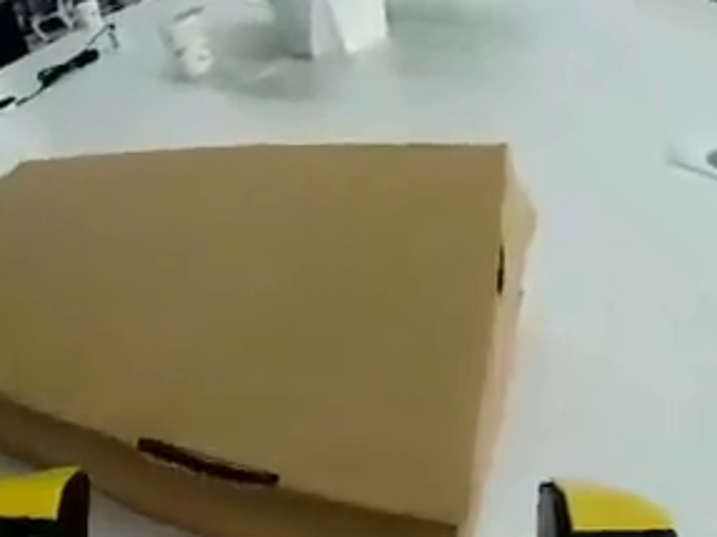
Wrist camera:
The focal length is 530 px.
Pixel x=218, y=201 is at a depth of 20.3 cm.
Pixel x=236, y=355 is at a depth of 14.1 cm.
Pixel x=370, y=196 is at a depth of 19.0 cm.
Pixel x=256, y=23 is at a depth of 81.4 cm.
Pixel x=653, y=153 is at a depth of 34.7 cm.
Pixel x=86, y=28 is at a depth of 124.3 cm.
